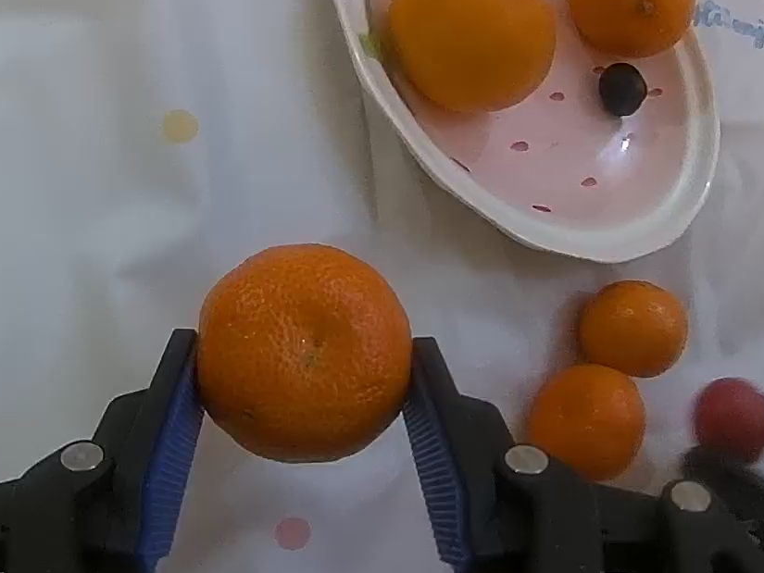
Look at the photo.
Vertical direction of the dark berry from the oval pink dish located at (651, 178) in the frame: up
direction to move the white cloth located at (77, 76) to reach the large mandarin, left or right: right
In this photo, the way the large mandarin must go, left or right, to reach the oval pink dish located at (651, 178) is right.
